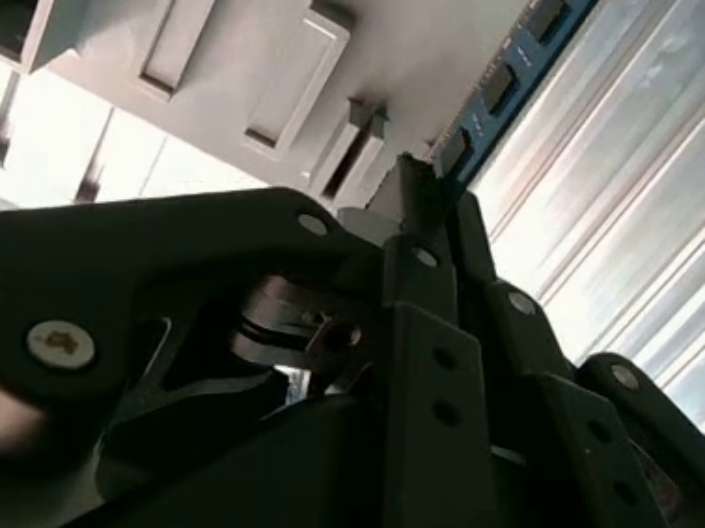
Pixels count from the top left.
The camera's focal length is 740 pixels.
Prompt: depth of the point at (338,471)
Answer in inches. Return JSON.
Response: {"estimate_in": 3.2}

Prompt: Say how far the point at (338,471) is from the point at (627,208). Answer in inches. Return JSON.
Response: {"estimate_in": 10.3}

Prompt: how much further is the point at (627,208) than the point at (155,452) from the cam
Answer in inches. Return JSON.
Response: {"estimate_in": 8.5}

